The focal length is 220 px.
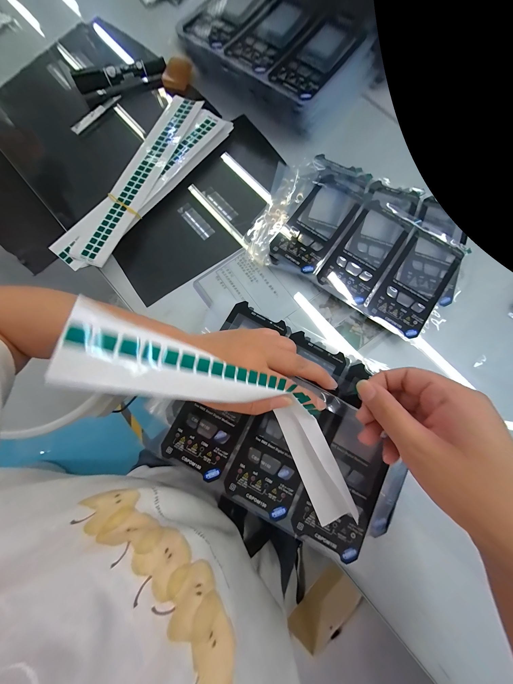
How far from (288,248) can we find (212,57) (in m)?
0.294

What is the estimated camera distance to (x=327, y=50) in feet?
0.981

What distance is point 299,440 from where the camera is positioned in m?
0.213

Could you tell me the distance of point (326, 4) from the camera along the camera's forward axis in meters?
0.299

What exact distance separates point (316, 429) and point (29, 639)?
0.728 ft

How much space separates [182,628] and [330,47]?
0.646 meters

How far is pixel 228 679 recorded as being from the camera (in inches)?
5.87

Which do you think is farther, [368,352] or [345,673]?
[345,673]

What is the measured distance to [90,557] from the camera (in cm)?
15.8

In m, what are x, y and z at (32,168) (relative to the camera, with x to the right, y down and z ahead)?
(-0.570, -0.441, 0.548)

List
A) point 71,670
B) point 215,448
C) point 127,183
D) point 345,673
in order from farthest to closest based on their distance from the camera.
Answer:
point 345,673
point 127,183
point 215,448
point 71,670

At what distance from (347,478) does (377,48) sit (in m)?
0.577

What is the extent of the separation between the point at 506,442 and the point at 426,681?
0.717m

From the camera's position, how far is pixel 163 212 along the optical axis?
324mm

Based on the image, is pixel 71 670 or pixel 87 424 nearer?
pixel 71 670

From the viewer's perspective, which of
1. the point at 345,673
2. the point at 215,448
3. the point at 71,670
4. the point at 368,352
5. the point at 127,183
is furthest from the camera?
the point at 345,673

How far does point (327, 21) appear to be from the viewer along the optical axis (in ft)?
0.988

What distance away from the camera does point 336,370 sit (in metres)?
0.241

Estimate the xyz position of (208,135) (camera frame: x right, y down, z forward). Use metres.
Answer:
(-0.071, -0.308, 0.321)

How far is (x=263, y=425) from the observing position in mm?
232

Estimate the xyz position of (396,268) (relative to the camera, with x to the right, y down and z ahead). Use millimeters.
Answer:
(185, -97, 283)

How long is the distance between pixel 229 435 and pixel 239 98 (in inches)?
18.75

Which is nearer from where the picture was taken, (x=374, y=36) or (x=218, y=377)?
(x=218, y=377)
